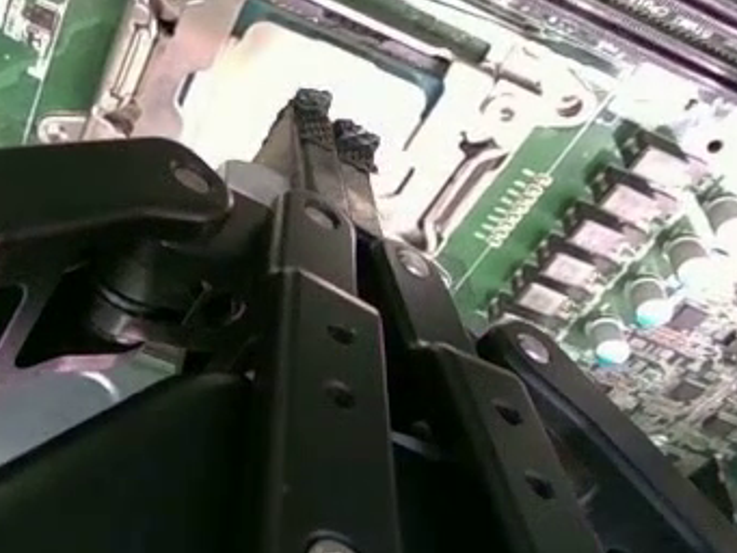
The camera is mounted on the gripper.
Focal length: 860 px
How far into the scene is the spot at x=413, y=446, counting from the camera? Approximately 9.5 cm.
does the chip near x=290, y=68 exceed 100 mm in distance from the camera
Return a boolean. True
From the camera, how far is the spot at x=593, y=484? Somewhere near 11.1 cm.
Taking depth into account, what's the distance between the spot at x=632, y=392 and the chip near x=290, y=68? My estimate is 12.9 cm.
